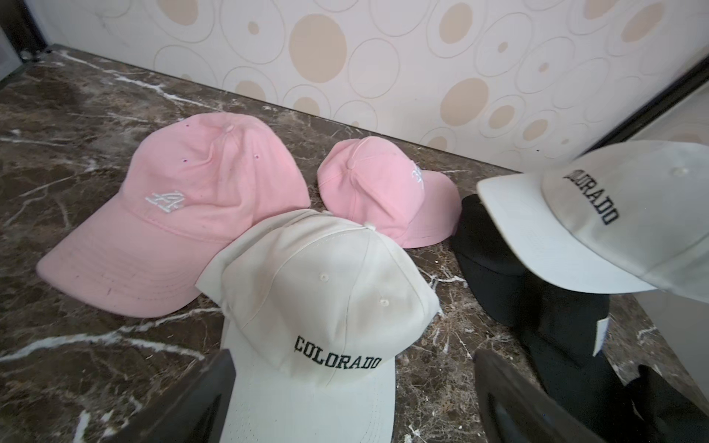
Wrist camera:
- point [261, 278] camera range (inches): 9.1
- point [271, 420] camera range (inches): 8.0
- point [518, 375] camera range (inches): 3.0
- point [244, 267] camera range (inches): 9.4
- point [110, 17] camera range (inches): 15.4
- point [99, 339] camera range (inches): 8.5
